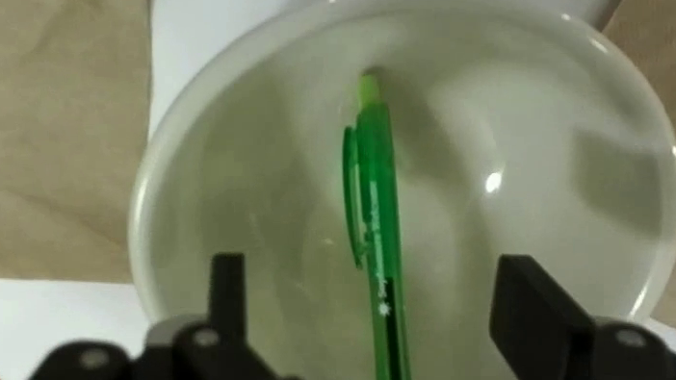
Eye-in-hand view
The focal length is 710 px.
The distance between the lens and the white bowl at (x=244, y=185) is 20.4 cm.
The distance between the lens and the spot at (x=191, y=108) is 15.2 cm.
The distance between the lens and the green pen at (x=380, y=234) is 20.4 cm.
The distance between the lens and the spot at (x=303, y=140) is 21.4 cm.
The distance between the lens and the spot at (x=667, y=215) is 17.6 cm.
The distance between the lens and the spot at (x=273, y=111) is 19.8 cm.
